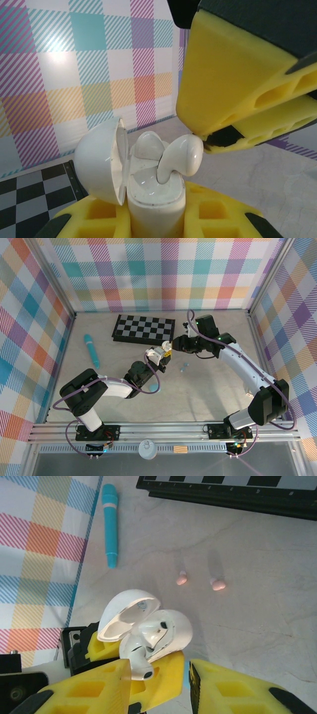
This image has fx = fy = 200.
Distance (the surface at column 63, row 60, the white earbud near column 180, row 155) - 49.8 cm
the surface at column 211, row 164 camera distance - 46.3 cm
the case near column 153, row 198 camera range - 6.0 cm
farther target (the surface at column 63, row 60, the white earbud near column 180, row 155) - the surface at column 63, row 60
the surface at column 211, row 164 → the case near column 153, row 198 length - 43.2 cm
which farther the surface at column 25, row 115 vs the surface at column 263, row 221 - the surface at column 25, row 115
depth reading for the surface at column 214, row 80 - 6.2 cm
